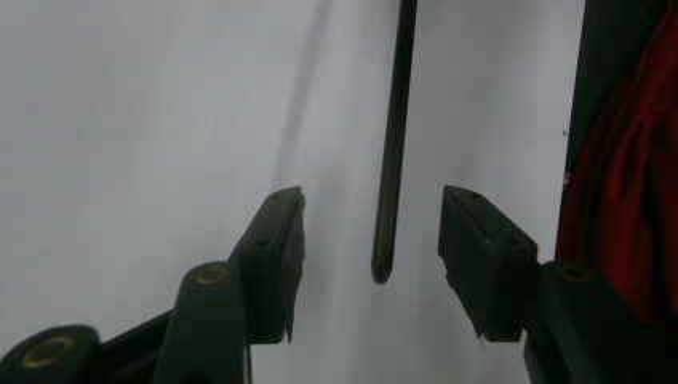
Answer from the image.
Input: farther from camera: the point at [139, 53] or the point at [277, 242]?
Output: the point at [139, 53]
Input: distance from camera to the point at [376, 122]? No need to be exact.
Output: 162 mm
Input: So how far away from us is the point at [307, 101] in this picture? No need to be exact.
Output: 159 mm
